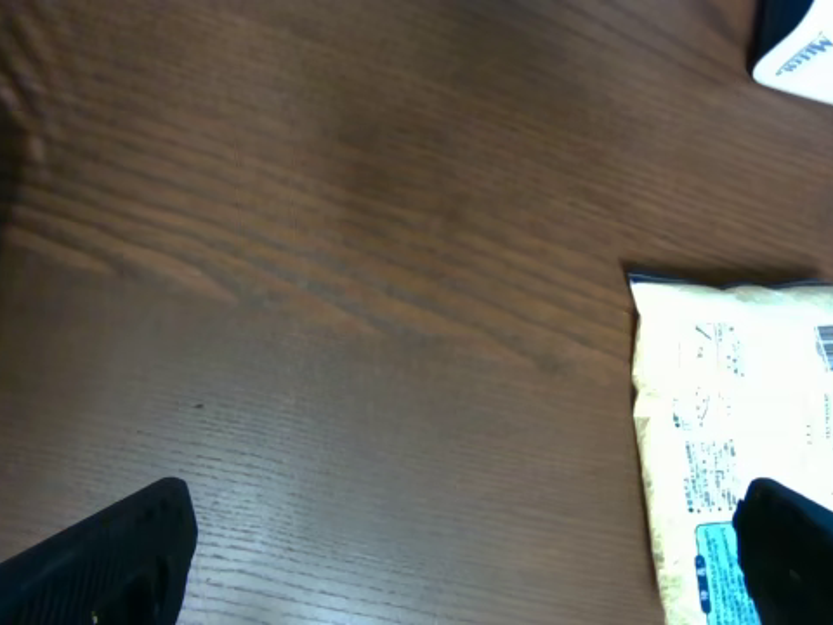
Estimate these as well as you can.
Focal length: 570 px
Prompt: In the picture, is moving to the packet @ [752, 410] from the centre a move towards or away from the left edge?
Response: away from

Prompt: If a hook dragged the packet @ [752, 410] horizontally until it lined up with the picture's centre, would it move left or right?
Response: left

